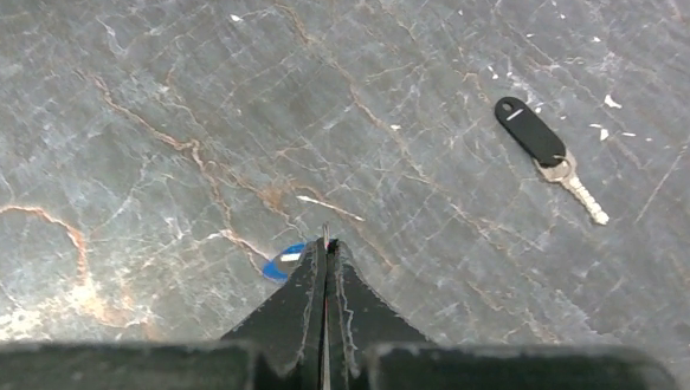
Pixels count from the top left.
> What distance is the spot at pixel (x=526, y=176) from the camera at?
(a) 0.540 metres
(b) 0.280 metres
(b) 0.280 metres
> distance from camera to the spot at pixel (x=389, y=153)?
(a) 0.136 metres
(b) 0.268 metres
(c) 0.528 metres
(b) 0.268 metres
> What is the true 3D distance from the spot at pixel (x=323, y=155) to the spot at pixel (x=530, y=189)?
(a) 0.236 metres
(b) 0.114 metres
(b) 0.114 metres
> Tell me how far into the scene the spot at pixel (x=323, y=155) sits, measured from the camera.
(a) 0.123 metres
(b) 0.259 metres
(b) 0.259 metres
